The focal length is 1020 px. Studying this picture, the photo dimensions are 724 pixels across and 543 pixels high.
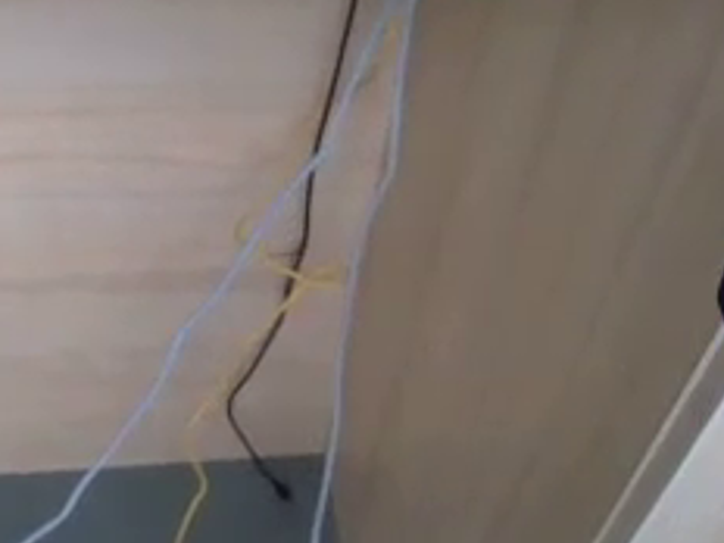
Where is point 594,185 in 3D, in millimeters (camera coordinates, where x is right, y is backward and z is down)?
(115, -545, -42)

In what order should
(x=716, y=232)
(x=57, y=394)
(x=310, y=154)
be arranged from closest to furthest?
(x=716, y=232) → (x=310, y=154) → (x=57, y=394)

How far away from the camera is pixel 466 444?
0.746 m

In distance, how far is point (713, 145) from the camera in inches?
17.64

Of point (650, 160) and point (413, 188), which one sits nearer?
point (650, 160)

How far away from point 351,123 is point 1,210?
0.313 meters

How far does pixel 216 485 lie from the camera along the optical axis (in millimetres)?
1164

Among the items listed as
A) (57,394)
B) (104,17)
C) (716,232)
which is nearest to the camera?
(716,232)

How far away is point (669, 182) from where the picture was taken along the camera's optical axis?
47.9cm

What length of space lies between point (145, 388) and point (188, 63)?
0.406m

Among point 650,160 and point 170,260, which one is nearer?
point 650,160

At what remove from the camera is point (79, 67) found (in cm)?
80.2

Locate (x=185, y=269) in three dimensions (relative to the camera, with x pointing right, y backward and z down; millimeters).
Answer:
(-171, -971, 2)

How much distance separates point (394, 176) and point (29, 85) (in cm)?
30.4

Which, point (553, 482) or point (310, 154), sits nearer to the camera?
point (553, 482)

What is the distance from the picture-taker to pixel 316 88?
0.854 meters

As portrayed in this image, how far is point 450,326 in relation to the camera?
2.504 ft

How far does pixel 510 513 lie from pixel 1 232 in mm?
512

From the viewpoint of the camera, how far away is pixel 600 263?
0.547 metres

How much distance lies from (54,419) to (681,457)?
0.779 m

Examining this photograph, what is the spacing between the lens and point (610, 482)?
543 mm

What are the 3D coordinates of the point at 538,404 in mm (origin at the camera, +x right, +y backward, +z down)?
(100, -624, 81)

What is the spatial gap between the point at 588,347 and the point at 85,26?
17.82 inches
